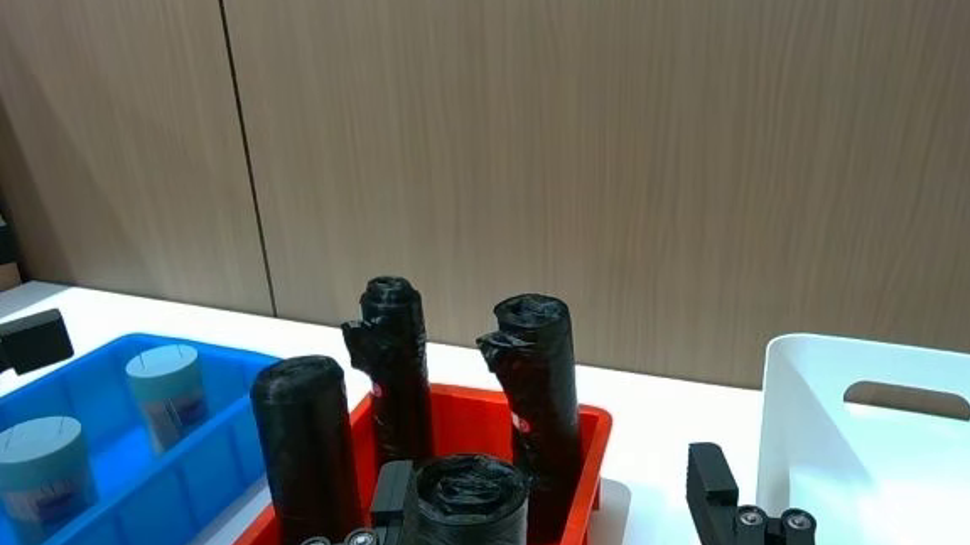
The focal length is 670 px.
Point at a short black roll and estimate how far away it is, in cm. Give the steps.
Location: (297, 397)
Endpoints: (273, 498), (356, 488)
Apparent size = √((356 - 273)² + (498 - 488)²) = 84 px
Physical size ≈ 4.1 cm
Distance from the camera = focal length · physical size / apparent size = 670 · 4.1 / 84 = 32.7 cm
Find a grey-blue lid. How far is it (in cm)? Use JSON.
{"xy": [43, 449], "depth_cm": 39.6}
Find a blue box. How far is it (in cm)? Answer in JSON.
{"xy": [156, 498], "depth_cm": 40.3}
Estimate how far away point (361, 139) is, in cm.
64.5
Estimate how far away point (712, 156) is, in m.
0.550
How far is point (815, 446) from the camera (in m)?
0.484
